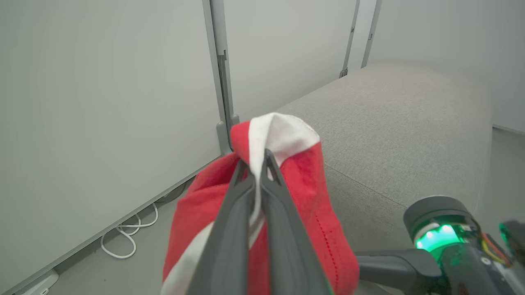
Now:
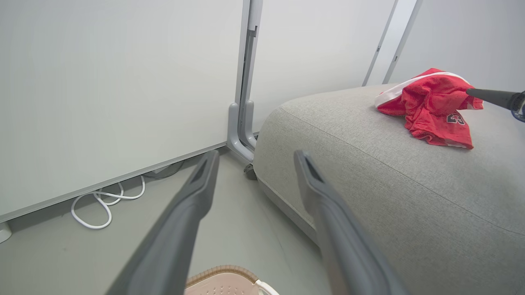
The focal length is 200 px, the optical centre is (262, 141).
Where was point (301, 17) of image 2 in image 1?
[266, 28]
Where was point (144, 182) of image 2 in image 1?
[156, 208]
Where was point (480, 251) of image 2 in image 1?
hidden
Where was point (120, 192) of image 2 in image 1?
[138, 222]
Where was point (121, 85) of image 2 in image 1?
[117, 138]
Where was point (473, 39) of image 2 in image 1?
[442, 7]
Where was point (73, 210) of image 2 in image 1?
[102, 245]
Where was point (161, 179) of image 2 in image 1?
[169, 202]
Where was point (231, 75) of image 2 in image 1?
[211, 99]
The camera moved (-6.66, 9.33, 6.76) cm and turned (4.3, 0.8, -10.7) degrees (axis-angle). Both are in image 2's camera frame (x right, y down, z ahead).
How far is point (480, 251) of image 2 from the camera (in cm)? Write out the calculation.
Match in image 1: hidden, so can't triangulate
Estimated depth ~ 25.4 cm
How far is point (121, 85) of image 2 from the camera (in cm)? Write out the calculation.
Match in image 1: (117, 138)
Lens distortion: small
Corrected for the turn = (117, 138) rotated by (-4.3, -0.8, 10.7) degrees = (115, 126)
Parallax in y = 126 - 85 = 41 px
Pixels from centre = 126 - 141 = -15 px
Depth = (focal length * move down - pixels from centre * move ahead) / parallax = (200 * 9.33 - (-15) * 6.76) / 41 = (1866 - (-101.4)) / 41 = 1967.4 / 41 = 48.0 cm
